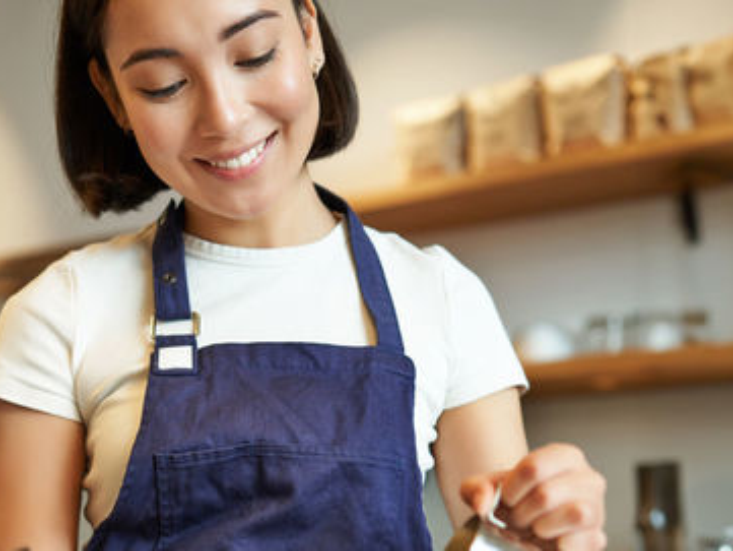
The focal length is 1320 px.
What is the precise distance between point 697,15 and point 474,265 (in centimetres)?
88

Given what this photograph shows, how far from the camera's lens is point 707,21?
117 inches

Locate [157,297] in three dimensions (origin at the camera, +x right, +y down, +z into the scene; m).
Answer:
(-0.17, 0.02, 1.11)

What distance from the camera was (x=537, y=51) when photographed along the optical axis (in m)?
3.28

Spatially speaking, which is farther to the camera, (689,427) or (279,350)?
(689,427)

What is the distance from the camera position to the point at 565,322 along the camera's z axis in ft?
10.5

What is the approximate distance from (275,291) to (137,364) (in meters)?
0.13

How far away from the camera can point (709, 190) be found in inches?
116

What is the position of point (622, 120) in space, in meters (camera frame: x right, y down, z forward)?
(0.56, -0.34, 2.84)

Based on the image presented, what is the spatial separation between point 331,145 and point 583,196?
1.93 meters

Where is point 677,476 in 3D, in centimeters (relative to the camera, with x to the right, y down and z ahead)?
(68, 44, 284)

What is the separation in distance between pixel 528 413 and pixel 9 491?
2.38 metres

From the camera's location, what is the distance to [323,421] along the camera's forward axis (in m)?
1.11

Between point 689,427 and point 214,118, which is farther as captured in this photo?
point 689,427

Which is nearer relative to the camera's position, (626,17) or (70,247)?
(626,17)

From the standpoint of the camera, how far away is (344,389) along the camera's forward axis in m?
1.11

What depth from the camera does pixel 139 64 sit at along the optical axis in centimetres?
104

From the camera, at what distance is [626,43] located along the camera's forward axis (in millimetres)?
3116

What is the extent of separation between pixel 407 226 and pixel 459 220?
0.16m

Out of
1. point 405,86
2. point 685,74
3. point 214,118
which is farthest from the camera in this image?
point 405,86

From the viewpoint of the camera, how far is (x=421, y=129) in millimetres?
3177

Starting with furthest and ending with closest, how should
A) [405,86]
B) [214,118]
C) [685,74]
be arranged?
[405,86]
[685,74]
[214,118]

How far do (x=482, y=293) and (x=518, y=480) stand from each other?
0.31 m
